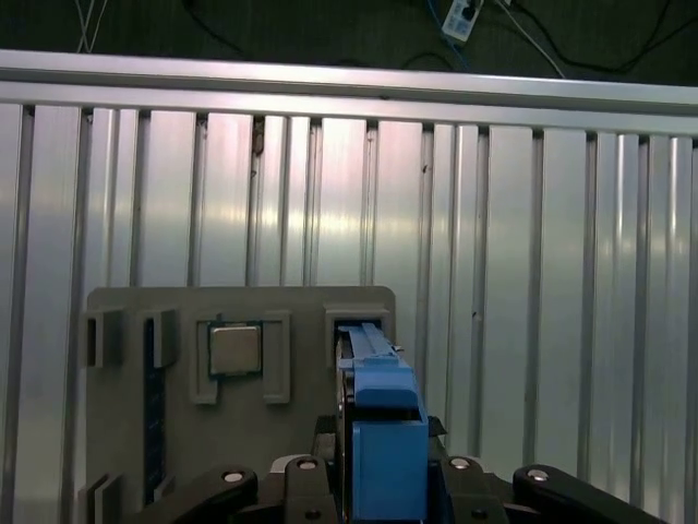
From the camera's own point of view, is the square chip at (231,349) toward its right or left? left
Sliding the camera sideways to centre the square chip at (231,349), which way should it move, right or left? left
